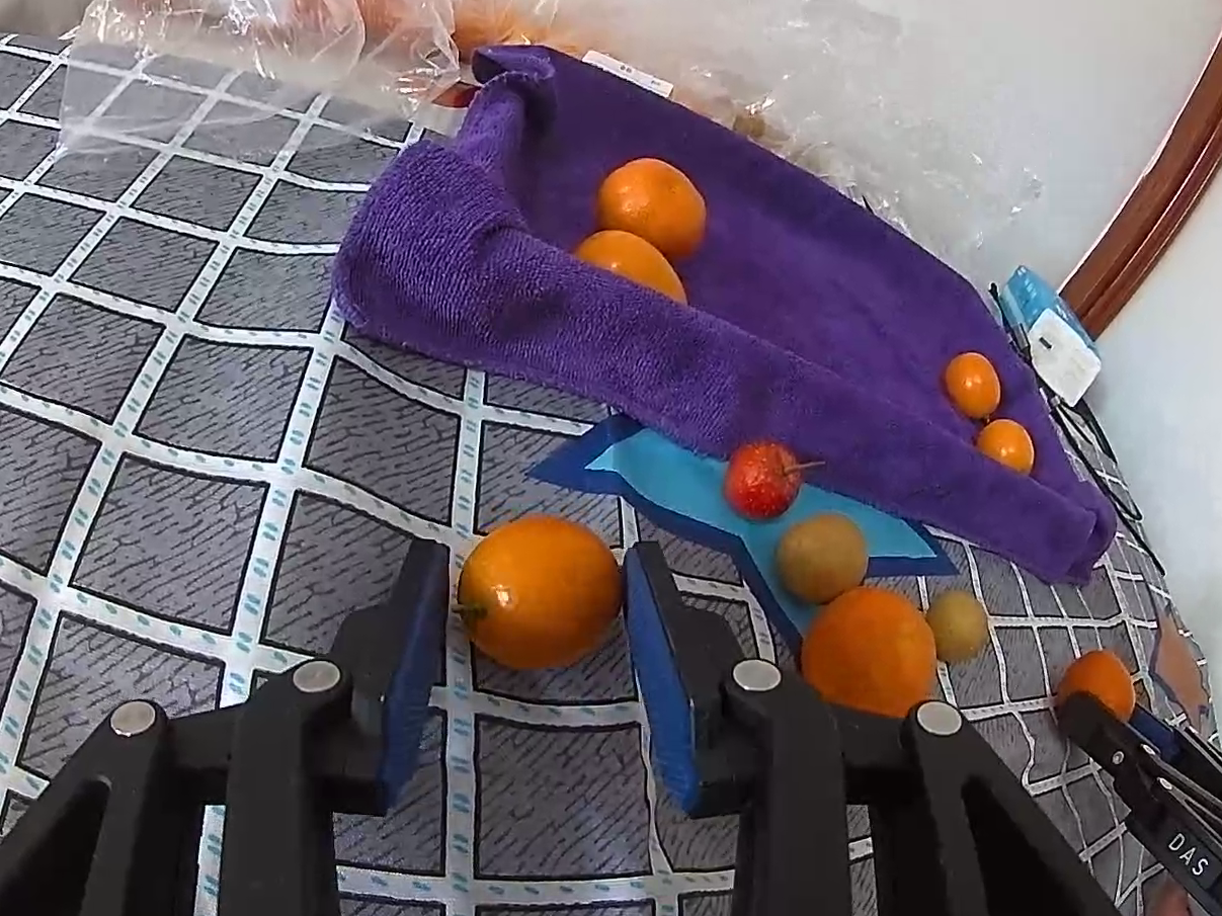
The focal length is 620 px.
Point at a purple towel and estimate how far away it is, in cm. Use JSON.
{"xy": [817, 334], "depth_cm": 26.1}
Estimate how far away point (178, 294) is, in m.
0.150
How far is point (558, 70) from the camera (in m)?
0.288
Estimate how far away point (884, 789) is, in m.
0.060
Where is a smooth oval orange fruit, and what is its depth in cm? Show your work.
Location: (621, 252)
Edges: (587, 238), (679, 278)
Span in pixels = sqrt((679 - 587)^2 + (278 - 238)^2) = 100 px
Physical span ≈ 3.1 cm
Depth = focal length * physical span / span in pixels = 620 * 3.1 / 100 = 19.2 cm
